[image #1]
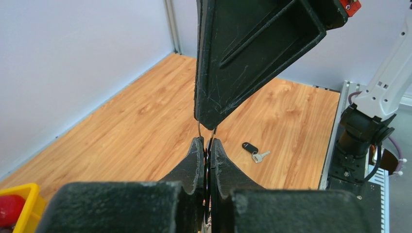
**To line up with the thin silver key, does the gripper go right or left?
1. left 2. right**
2.

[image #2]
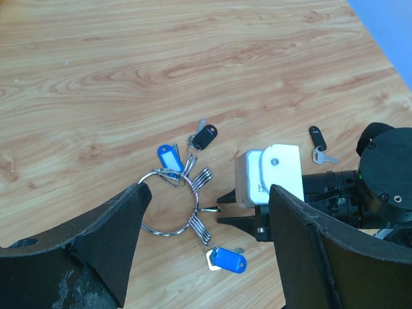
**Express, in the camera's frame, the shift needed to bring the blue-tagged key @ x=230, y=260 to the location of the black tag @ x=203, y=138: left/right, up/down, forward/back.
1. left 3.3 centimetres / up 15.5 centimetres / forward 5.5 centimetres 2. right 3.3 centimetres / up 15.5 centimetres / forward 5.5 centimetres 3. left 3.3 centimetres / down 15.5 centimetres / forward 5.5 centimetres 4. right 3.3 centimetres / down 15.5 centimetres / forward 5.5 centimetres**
1.

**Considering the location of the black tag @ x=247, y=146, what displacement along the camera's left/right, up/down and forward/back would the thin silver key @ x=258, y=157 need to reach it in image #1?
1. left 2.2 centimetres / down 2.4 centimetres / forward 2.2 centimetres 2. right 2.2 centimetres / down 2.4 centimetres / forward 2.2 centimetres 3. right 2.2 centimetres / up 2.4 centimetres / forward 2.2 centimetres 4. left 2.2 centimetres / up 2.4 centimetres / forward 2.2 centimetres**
4.

